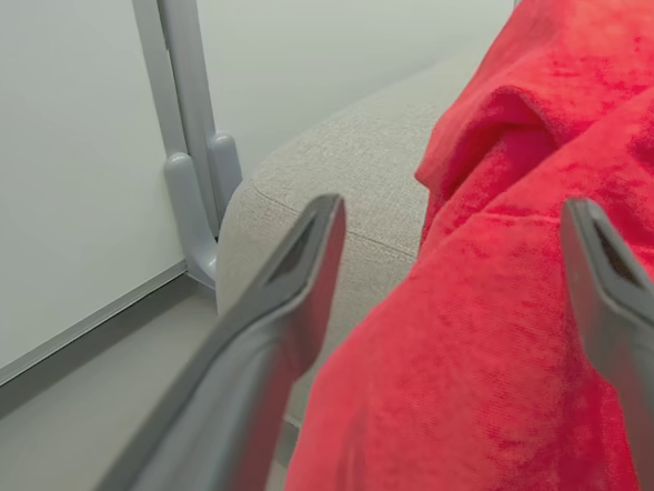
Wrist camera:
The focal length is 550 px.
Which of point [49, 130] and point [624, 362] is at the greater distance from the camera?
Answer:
Point [49, 130].
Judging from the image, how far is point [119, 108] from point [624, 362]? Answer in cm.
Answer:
66.2 cm.
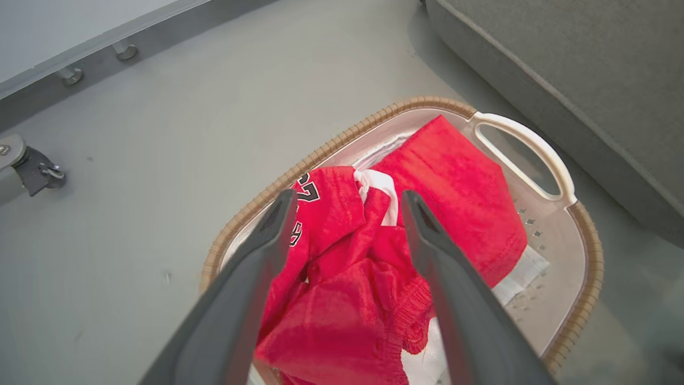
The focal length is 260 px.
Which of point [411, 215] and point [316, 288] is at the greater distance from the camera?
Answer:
Point [316, 288].
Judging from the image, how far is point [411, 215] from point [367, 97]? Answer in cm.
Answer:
36.6 cm.
